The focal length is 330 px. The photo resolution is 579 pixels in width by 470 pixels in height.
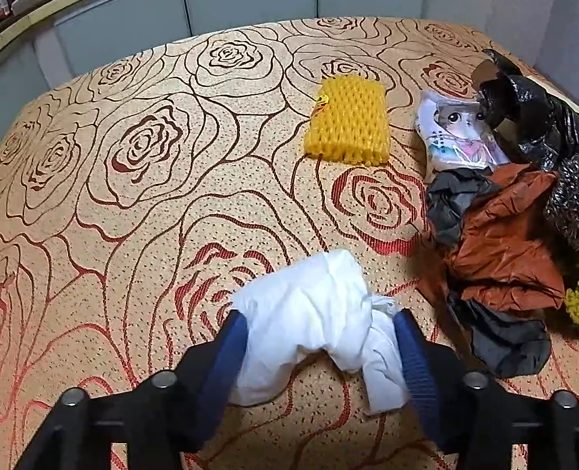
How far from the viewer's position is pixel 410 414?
104mm

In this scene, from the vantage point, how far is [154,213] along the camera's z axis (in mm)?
170

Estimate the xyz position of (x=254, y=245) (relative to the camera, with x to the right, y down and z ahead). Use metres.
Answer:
(-0.016, 0.005, 0.153)

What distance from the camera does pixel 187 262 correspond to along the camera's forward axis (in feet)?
0.492

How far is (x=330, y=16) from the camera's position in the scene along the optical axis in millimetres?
794

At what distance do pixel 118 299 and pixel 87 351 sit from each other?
1.22 inches

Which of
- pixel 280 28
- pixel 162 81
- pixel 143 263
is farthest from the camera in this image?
pixel 280 28

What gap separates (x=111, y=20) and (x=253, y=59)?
678mm

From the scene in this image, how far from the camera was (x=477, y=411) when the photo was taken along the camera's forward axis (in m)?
0.059

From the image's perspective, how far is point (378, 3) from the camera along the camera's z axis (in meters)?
0.783

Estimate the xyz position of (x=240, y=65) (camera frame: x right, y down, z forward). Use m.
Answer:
(-0.048, -0.155, 0.267)

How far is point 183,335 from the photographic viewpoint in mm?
129

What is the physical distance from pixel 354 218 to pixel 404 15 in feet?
3.360

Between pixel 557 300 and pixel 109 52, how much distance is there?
0.991 m

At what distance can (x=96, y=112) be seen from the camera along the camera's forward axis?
0.249 m

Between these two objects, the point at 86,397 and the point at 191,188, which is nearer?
the point at 86,397

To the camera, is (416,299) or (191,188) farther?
(191,188)

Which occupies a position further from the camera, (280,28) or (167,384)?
(280,28)

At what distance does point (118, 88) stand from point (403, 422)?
35.1cm

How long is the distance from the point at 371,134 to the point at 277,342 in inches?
4.96

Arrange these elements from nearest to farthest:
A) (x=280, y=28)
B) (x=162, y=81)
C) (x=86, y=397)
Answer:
(x=86, y=397)
(x=162, y=81)
(x=280, y=28)

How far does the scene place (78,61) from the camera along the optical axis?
66.2cm

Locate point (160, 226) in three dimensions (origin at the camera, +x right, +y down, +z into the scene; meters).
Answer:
(-0.069, -0.004, 0.164)
